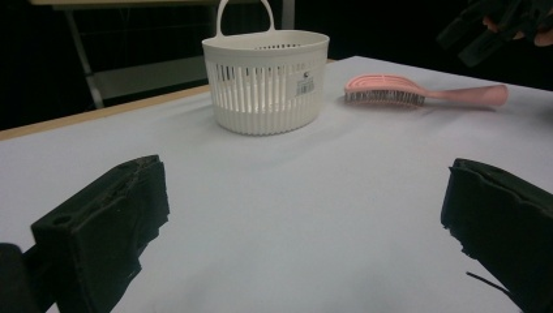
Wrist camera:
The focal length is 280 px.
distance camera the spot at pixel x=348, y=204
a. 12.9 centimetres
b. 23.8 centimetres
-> b.
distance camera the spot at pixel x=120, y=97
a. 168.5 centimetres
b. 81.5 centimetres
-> a.
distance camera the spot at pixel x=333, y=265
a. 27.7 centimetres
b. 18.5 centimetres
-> b.
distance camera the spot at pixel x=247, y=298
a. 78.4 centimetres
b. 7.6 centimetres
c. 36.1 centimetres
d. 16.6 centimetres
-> d.
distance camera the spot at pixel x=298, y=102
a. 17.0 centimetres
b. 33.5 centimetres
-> b.
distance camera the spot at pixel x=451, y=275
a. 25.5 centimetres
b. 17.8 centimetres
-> b.
